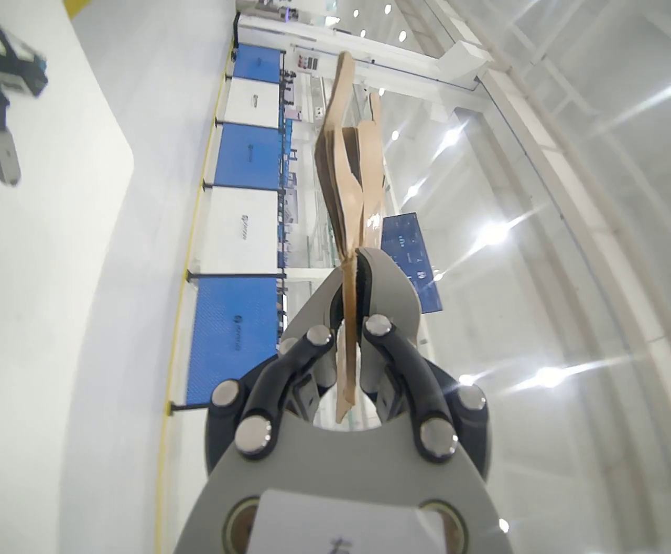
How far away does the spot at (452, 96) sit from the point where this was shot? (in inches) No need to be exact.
157 in
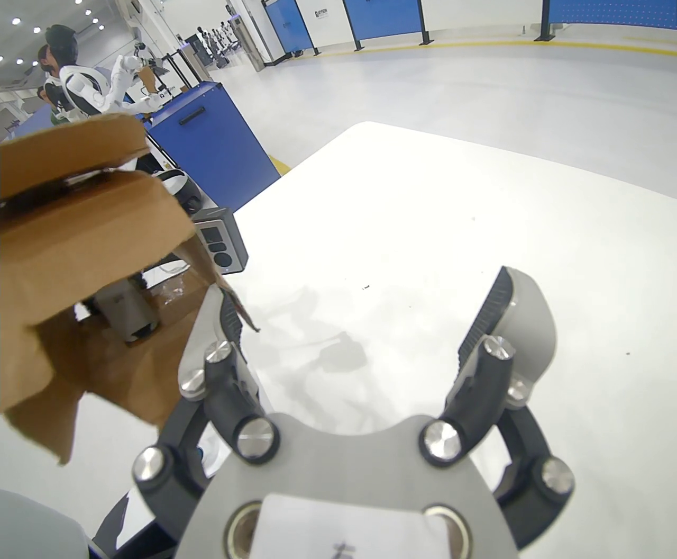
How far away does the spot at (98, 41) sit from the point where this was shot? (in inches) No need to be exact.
155 in
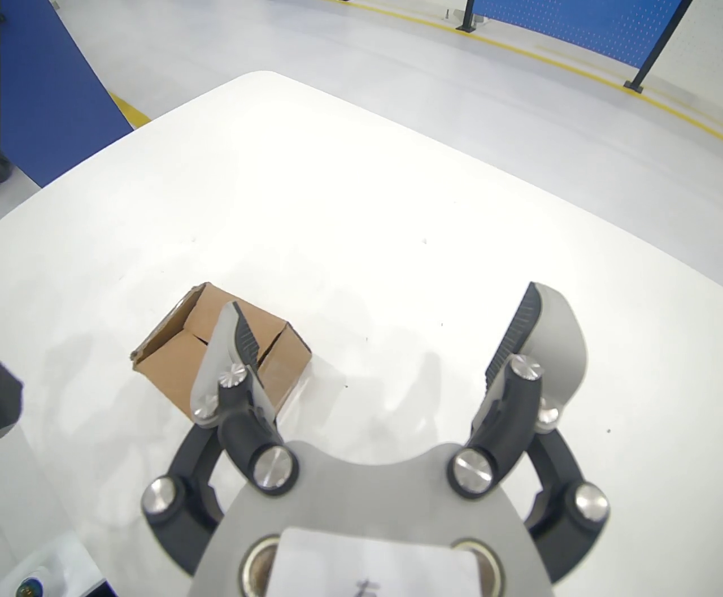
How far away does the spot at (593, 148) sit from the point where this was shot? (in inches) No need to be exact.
59 in
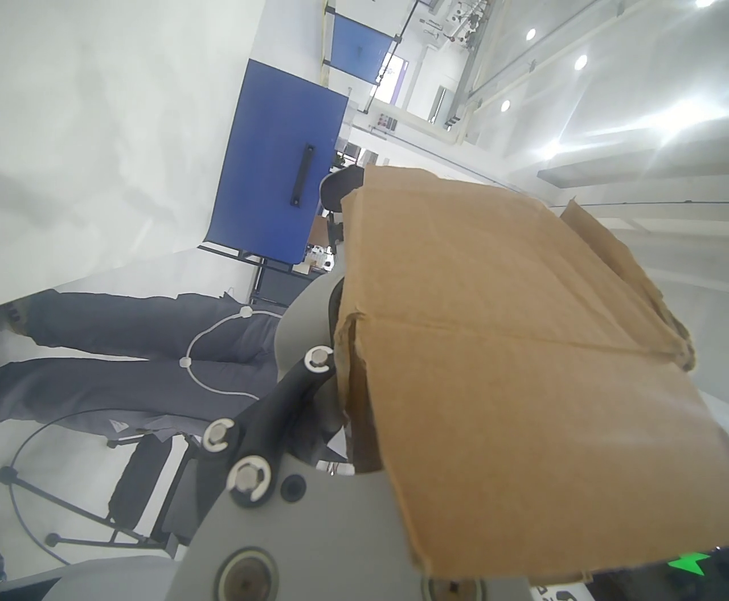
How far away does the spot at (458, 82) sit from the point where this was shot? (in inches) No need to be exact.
212 in
